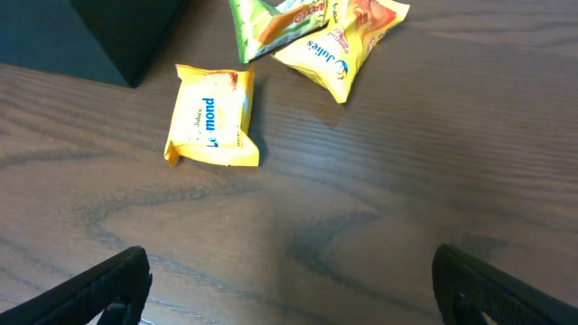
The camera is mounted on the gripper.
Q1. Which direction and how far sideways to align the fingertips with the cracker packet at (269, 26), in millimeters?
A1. left by 14mm

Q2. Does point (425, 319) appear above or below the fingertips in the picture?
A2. below

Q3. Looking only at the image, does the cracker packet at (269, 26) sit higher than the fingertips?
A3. yes

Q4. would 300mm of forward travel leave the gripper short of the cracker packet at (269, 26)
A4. no

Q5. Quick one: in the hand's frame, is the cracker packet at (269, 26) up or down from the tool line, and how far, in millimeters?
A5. up by 72mm

